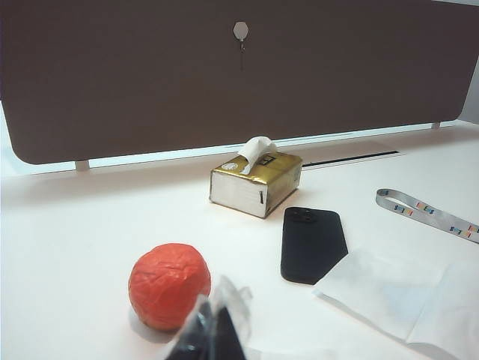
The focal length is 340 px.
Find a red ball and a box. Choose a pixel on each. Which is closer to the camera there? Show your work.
Red ball: at (170, 275), depth ~ 28.0 cm
Box: at (255, 193), depth ~ 48.9 cm
Compare the depths: 28.0 < 48.9
Closer: red ball
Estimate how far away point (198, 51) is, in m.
0.638
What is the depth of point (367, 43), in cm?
80.5
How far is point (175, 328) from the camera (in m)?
0.293
